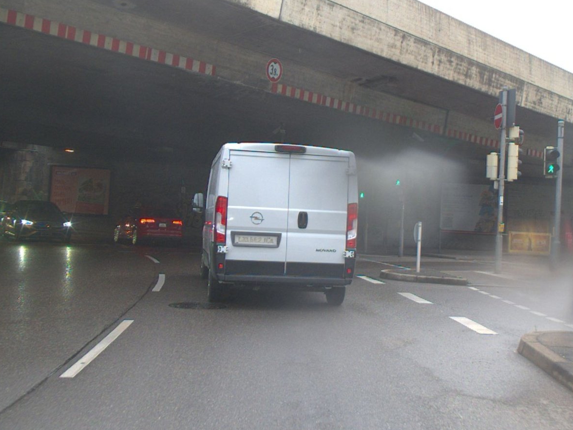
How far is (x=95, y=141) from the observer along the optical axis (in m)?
38.7

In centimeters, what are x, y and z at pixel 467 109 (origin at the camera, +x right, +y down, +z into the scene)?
(627, -347, 2688)

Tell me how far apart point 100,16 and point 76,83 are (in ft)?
17.9

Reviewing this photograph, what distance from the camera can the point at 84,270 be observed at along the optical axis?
15.7 m

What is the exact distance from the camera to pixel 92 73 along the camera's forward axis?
20246 millimetres

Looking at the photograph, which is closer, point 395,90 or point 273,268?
point 273,268

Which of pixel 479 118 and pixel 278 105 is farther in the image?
pixel 479 118

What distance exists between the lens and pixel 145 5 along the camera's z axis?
16.7 metres

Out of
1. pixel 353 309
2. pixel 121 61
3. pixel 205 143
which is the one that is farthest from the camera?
pixel 205 143

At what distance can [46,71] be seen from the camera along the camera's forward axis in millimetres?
20573

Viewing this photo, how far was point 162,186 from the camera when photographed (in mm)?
46517

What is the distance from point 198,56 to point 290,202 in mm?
9104

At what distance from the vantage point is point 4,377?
6.69 metres

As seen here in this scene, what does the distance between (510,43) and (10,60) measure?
1480 cm

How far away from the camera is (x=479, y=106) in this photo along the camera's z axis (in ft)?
86.8

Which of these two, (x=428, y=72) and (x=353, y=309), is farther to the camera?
(x=428, y=72)

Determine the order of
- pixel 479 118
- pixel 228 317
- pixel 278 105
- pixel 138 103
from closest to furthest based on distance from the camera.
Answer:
pixel 228 317 < pixel 278 105 < pixel 138 103 < pixel 479 118

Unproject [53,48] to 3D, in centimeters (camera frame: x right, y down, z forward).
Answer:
(-507, -345, 1735)

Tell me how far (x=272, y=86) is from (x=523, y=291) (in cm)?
899

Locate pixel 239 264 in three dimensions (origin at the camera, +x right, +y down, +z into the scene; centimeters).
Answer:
(-62, 63, 1044)

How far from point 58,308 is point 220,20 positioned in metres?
9.13

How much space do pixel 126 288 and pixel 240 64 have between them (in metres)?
8.55

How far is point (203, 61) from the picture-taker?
18860 mm
